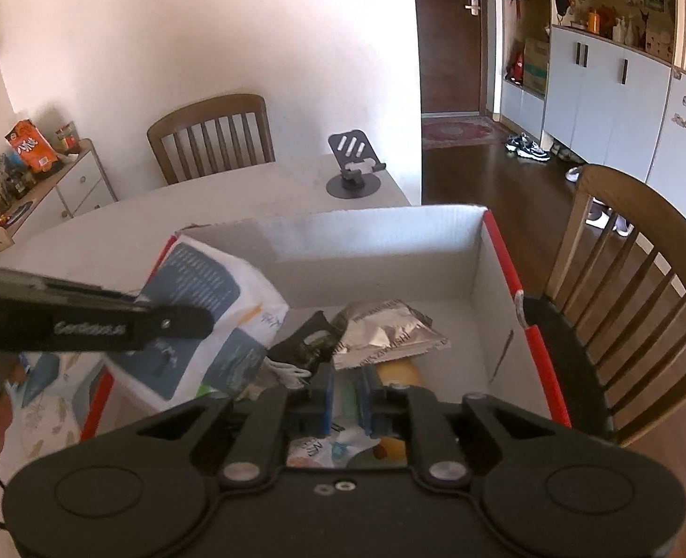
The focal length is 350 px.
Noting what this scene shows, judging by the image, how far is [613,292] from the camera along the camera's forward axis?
114.8cm

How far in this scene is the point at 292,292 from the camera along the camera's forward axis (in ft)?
1.113

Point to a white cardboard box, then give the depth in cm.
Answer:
[377,236], 29.1 cm

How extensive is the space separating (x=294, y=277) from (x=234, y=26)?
1064 mm

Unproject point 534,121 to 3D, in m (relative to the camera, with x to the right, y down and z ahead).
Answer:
(1.404, -1.168, 2.112)

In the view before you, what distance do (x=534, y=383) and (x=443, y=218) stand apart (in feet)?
0.498

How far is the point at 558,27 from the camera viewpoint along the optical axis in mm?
1440

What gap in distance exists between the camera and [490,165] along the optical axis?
2049 millimetres

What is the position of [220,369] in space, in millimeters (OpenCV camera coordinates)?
(-74, 54, 198)

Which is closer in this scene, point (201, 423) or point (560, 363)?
point (201, 423)

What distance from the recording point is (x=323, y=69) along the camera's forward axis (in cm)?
105.9

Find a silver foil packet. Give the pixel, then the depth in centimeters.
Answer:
(387, 335), 25.7 centimeters

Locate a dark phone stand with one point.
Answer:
[354,175]

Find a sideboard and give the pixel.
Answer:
(49, 180)

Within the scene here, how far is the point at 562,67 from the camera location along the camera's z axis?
1574 mm

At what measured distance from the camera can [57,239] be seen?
574 millimetres

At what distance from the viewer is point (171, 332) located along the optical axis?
0.162 meters

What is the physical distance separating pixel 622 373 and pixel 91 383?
0.831 metres

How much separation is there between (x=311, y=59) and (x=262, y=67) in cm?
17.2

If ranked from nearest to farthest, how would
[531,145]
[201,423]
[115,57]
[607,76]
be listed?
[201,423] → [115,57] → [607,76] → [531,145]

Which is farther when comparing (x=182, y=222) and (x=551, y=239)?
(x=551, y=239)

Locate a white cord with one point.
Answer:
(288, 370)
